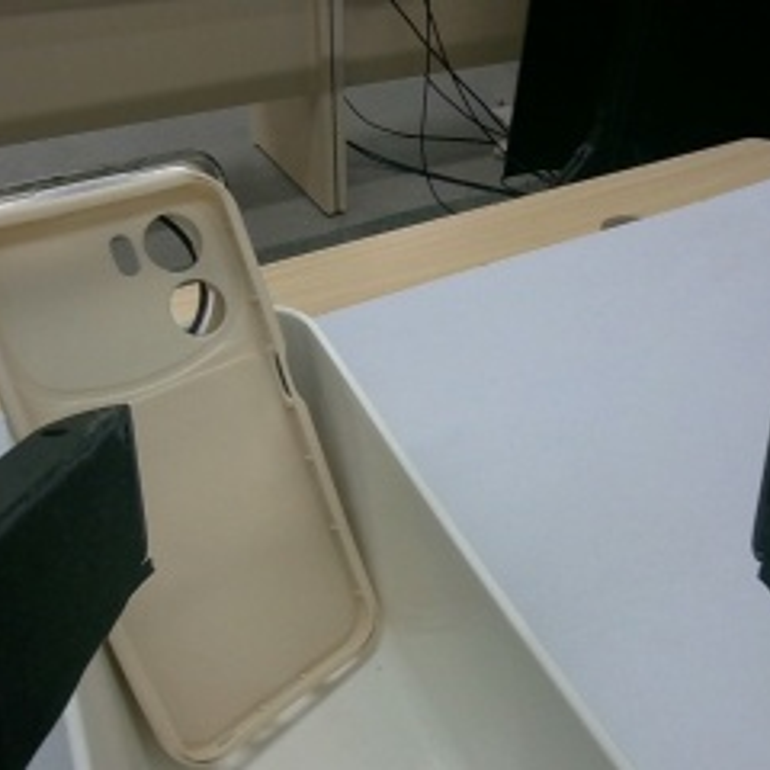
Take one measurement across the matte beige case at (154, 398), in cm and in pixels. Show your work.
Actual size ~ 17.6 cm
Edges: (69, 184), (281, 715)
Size in the image = sqrt((281 - 69)**2 + (715 - 184)**2) = 572 px
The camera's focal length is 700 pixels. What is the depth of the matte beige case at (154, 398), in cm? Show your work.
Distance from the camera = focal length * actual size / size in the image = 700 * 17.6 / 572 = 21.5 cm
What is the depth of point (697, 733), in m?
0.230
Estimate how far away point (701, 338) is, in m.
0.392
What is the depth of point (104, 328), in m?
0.199
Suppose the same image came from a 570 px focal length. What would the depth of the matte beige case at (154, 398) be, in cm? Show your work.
Distance from the camera = focal length * actual size / size in the image = 570 * 17.6 / 572 = 17.5 cm
